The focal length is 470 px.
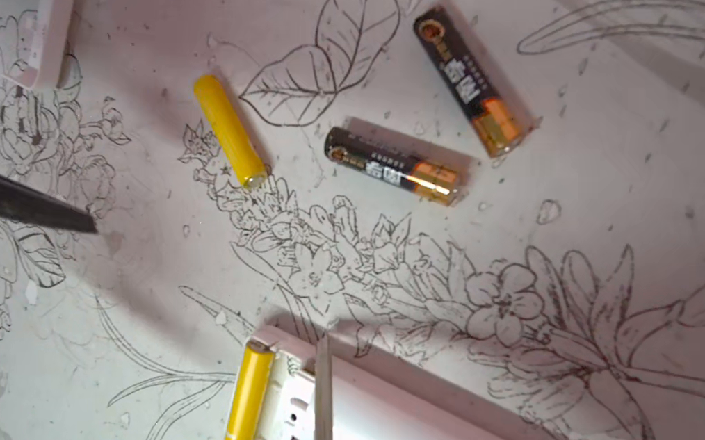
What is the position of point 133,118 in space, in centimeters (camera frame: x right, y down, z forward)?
(-9.6, -4.1, 20.3)

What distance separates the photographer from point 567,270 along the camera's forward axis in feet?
0.42

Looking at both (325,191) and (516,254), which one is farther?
(325,191)

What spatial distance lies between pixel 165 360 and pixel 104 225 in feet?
0.22

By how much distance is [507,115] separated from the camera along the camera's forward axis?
12.9 centimetres

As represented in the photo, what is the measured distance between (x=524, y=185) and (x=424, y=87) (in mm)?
41

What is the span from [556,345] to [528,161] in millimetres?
47

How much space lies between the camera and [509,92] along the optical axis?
5.36 inches

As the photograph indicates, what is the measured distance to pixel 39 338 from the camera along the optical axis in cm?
23.2

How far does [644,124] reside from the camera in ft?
0.40

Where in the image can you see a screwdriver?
(321, 406)

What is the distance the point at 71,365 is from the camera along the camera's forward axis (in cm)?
22.0

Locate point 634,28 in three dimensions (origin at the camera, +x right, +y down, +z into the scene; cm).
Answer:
(6.9, -4.4, 12.4)

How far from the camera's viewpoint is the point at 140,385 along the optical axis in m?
0.20

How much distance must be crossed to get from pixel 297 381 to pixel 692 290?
0.11 metres

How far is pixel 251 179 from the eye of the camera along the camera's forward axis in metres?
0.17

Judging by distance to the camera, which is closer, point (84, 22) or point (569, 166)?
point (569, 166)

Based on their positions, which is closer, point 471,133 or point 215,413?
point 471,133
